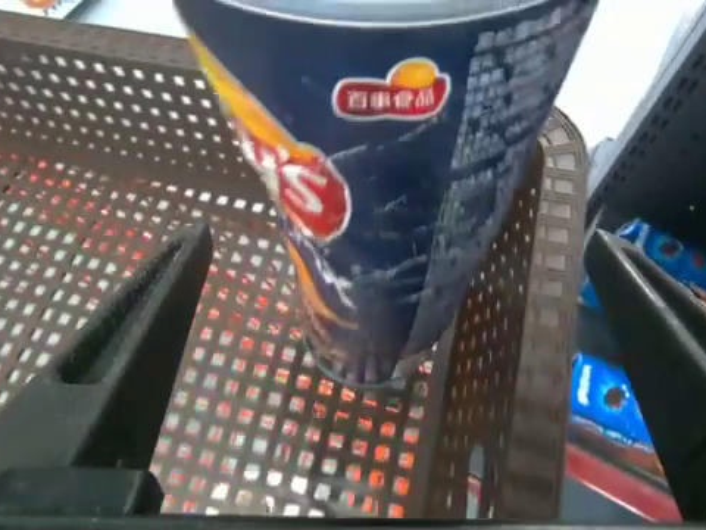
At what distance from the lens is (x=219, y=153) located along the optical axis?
270 mm

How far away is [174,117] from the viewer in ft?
0.839

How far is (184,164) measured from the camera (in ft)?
0.925

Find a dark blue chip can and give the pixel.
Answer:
(383, 177)

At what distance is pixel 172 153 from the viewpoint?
27.8cm

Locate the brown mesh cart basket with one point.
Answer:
[21,220]

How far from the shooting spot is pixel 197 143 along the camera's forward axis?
0.875 ft
